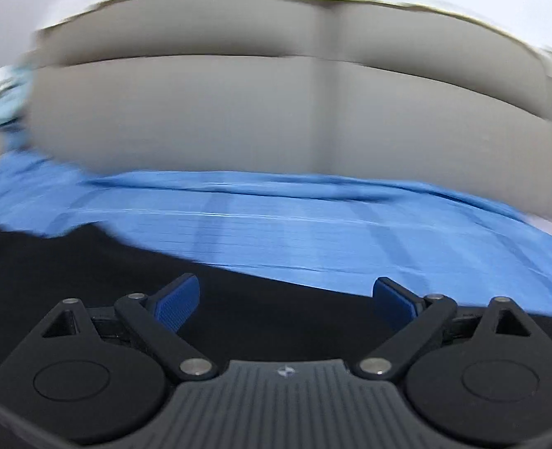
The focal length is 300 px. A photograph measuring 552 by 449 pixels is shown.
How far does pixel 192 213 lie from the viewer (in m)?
0.383

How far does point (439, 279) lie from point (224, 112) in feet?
1.357

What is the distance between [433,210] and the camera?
455 mm

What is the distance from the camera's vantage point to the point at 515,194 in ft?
1.711

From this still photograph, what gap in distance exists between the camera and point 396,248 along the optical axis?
34.5 cm

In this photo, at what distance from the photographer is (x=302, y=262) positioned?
31.1 cm

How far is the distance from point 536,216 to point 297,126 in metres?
0.619

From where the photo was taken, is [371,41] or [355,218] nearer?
[355,218]

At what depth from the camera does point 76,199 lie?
1.306 feet

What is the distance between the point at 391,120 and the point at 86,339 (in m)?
0.554

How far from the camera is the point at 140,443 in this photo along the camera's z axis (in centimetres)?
3.6

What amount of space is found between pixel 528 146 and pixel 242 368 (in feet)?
2.502

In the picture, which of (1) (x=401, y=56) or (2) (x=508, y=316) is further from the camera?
(1) (x=401, y=56)

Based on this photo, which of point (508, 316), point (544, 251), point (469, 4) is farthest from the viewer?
point (469, 4)

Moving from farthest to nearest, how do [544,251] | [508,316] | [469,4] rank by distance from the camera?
[469,4] > [544,251] > [508,316]

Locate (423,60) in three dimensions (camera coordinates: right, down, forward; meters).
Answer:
(0.294, -0.322, 0.493)

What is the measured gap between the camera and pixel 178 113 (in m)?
0.483

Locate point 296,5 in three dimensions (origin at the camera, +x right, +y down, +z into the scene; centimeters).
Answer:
(3.7, -41.4, 47.5)

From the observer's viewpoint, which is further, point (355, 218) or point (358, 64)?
point (358, 64)

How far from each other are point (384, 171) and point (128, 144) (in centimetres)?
46.2

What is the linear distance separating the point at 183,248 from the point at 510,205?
648mm

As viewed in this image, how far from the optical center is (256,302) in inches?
8.84

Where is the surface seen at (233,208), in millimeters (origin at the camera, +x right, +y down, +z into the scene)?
(-58, -21, 412)
